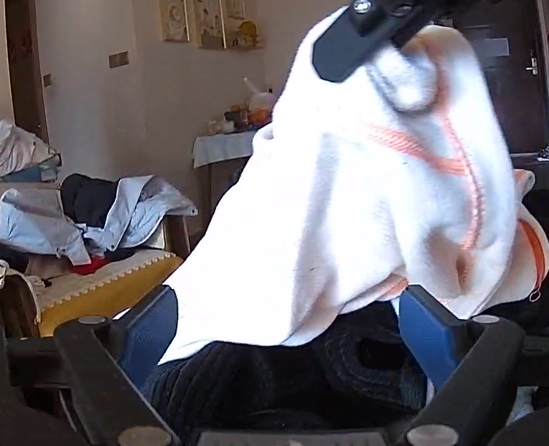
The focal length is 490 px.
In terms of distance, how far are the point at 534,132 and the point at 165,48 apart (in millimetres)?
3845

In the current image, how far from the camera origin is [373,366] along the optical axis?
0.267 m

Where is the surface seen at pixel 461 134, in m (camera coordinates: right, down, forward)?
(0.070, -0.032, 0.173)

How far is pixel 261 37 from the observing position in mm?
4253

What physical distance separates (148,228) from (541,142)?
446.8 centimetres

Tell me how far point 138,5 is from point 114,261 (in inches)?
76.65

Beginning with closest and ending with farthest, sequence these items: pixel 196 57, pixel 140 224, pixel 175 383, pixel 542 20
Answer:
pixel 175 383, pixel 140 224, pixel 196 57, pixel 542 20

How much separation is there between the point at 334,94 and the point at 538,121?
5326 mm

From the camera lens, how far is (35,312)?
1.205 metres

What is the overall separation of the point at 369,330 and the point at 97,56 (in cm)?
318.2

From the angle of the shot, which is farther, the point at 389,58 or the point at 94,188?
the point at 94,188

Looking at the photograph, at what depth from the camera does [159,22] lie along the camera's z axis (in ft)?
9.972

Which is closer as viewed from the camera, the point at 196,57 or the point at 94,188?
the point at 94,188

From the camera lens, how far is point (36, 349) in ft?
0.292

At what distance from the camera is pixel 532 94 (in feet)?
14.972

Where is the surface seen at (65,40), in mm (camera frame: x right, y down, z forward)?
(-1479, -1246, 3051)

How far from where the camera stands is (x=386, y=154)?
6.73 inches

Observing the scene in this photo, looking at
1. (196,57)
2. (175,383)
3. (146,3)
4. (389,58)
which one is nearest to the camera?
(389,58)

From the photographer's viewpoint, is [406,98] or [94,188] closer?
[406,98]

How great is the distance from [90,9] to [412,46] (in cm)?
331.2

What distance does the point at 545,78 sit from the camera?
4.474 m

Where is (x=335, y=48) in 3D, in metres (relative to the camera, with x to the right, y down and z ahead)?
(0.022, -0.061, 0.165)

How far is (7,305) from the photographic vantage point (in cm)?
111.7
